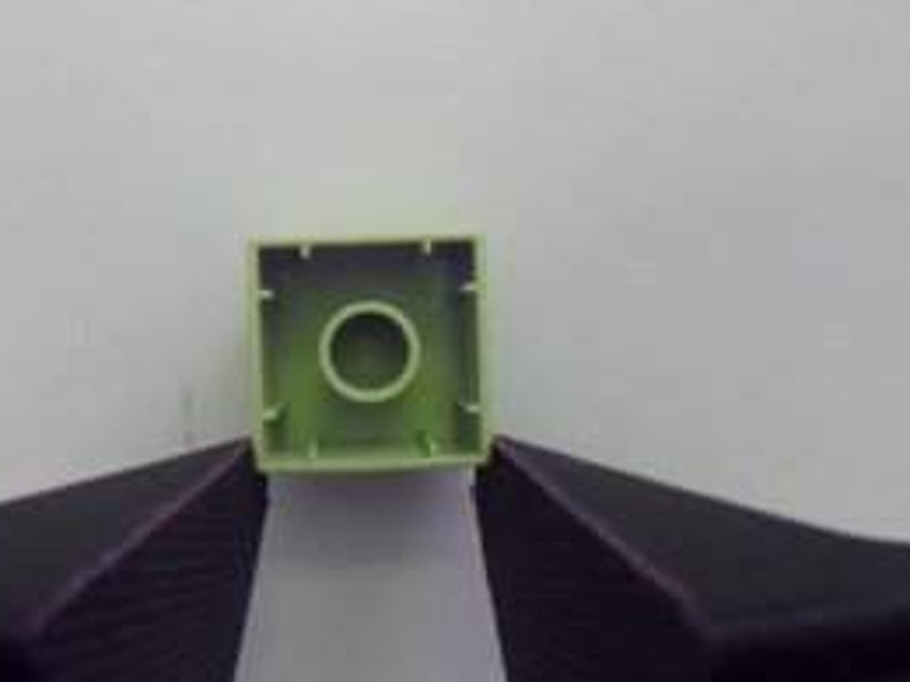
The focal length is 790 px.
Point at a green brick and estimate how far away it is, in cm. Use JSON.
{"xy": [372, 358], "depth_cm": 10.8}
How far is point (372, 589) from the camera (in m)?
0.121
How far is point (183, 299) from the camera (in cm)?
12.5
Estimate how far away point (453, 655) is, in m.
0.120
